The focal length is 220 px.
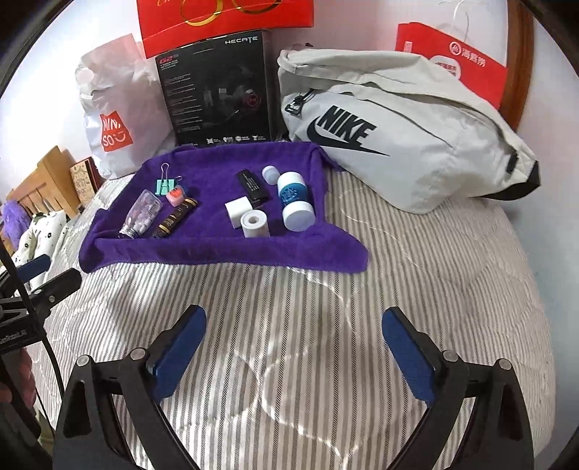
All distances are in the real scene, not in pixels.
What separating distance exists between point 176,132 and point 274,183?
0.28 m

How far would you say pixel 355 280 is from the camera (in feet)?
0.74

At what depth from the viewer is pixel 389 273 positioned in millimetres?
228

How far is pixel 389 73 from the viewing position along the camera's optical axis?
222mm

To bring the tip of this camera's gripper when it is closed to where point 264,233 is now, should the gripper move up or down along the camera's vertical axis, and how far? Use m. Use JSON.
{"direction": "up", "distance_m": 0.050}

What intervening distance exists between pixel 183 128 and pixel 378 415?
548mm

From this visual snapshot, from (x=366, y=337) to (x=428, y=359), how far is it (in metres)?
0.13

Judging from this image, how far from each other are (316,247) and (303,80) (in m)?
0.28

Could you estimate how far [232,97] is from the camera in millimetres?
327

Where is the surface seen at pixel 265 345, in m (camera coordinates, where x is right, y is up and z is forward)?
(-0.027, -0.092, 0.188)

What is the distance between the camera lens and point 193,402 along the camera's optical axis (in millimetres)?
150

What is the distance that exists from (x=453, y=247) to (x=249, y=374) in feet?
0.94

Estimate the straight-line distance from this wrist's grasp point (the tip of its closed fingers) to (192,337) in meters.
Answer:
0.06

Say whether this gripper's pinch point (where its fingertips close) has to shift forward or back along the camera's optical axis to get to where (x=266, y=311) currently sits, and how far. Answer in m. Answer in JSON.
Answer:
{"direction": "forward", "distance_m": 0.080}

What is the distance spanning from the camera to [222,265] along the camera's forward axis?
0.790 feet

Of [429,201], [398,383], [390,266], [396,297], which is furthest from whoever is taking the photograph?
[429,201]

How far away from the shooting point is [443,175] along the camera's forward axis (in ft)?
0.69

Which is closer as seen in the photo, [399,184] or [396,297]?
[396,297]

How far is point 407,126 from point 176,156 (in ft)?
1.24

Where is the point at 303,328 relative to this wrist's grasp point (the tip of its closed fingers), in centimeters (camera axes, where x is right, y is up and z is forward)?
(0.8, -4.1, 6.8)

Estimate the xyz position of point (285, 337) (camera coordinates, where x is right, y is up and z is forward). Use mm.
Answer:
(-8, -85, 192)

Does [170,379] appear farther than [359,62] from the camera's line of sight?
No

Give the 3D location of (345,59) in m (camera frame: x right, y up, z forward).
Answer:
(0.072, 0.264, 0.227)

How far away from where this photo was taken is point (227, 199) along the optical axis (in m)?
0.30

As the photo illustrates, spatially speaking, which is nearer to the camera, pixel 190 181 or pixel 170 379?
pixel 170 379

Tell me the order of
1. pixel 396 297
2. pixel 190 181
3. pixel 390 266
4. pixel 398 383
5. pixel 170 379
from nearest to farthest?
pixel 170 379
pixel 398 383
pixel 396 297
pixel 390 266
pixel 190 181

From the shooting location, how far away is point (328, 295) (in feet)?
0.71
